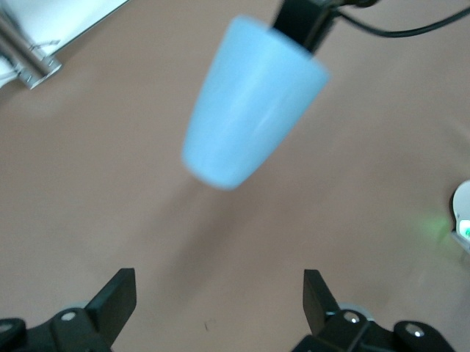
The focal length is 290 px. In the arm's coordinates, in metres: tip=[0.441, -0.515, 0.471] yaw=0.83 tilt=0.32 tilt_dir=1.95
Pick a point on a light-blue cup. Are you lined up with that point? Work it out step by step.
Light-blue cup: pixel (263, 80)
Going straight down, the gripper lands at: (203, 250)
Offset right in the picture ≈ 0.047 m
Offset up in the picture ≈ 0.172 m
Picture right, in the arm's axes = (cos(yaw), sin(yaw)) = (cos(0.83), sin(0.83)) = (0.675, 0.738)
Picture up, in the arm's axes = (-sin(yaw), cos(yaw)) = (-0.738, 0.675)
Move = offset right × picture right + offset up × picture up = 0.047 × (0.675, 0.738) + 0.172 × (-0.738, 0.675) = (-0.095, 0.151) m
Target = tip + move = (0.441, -0.515) + (-0.095, 0.151) = (0.346, -0.364) m
Length of the move = √((-0.095)² + 0.151²) = 0.178 m
Lined up (within 0.02 m)? 0.178 ≥ 0.02, so no
